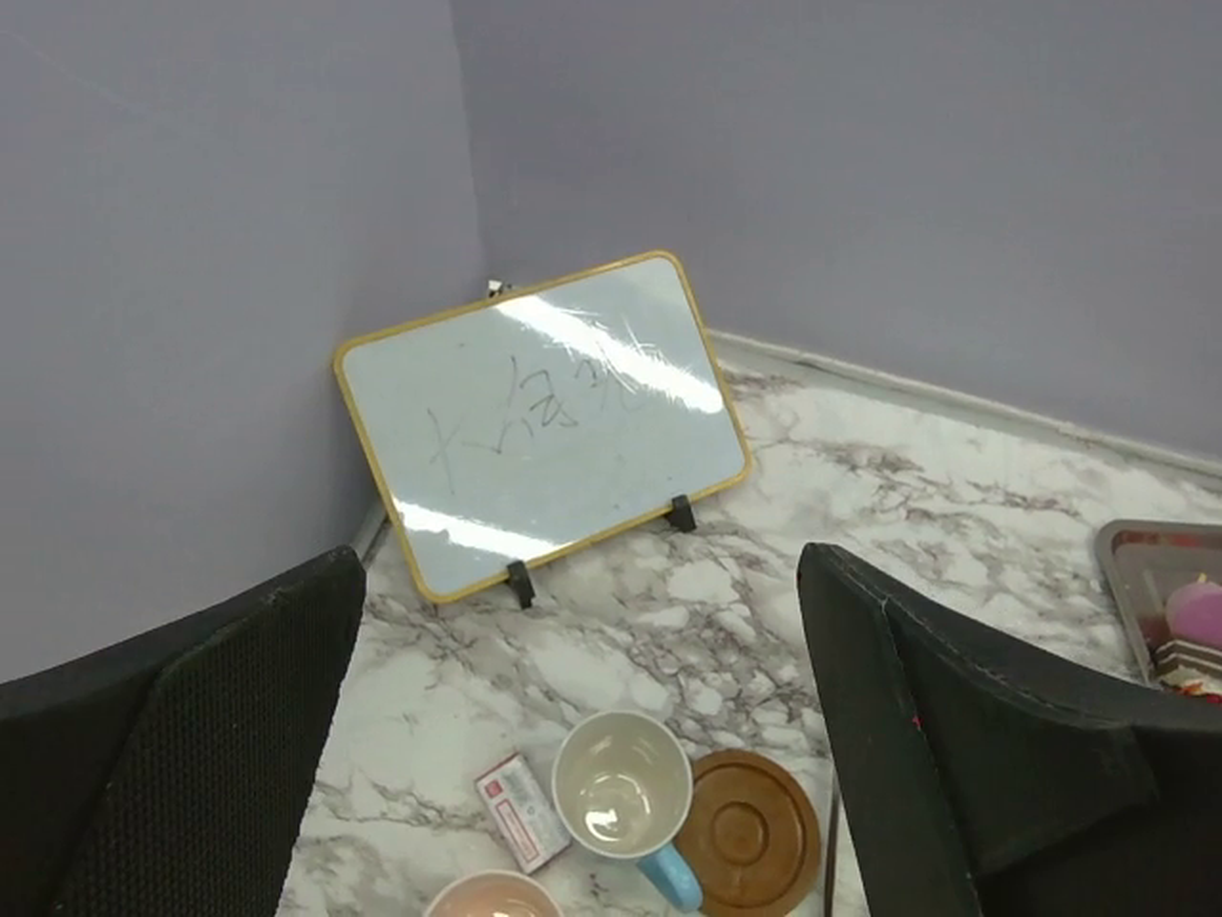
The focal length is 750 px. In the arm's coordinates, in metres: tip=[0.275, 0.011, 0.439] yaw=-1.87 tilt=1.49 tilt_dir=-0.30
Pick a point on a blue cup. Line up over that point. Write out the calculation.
Blue cup: pixel (621, 774)
Where the gripper would land: (577, 868)
Error right in the picture ≈ 0.027 m
Error up in the picture ≈ 0.050 m
Picture right, in the arm's axes = (cos(yaw), sin(yaw)) = (cos(-1.87), sin(-1.87)) = (-0.295, -0.956)
Picture up, in the arm's axes = (-sin(yaw), cos(yaw)) = (0.956, -0.295)
Move = error right * picture right + error up * picture up = 0.027 * (-0.295, -0.956) + 0.050 * (0.956, -0.295) = (0.040, -0.041) m
New position = tip + move = (0.275, 0.011) + (0.040, -0.041) = (0.315, -0.030) m
Length of the move = sqrt(0.040^2 + (-0.041)^2) = 0.057 m
Already lined up (within 0.02 m)? 0.057 >= 0.02, so no
